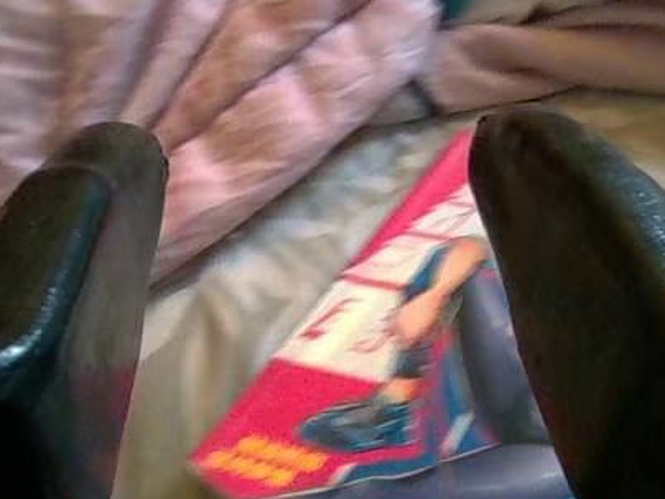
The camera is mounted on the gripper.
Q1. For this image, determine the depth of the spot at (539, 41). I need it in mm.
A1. Close to 352 millimeters.

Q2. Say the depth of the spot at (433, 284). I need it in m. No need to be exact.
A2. Maybe 0.27 meters.

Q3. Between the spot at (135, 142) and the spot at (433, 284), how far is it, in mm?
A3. The distance is about 204 millimeters.

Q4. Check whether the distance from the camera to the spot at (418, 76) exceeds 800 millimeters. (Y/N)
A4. N.

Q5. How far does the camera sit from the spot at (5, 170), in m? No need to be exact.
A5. Estimated at 0.27 meters.

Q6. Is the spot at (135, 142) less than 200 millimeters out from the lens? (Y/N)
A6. Y.

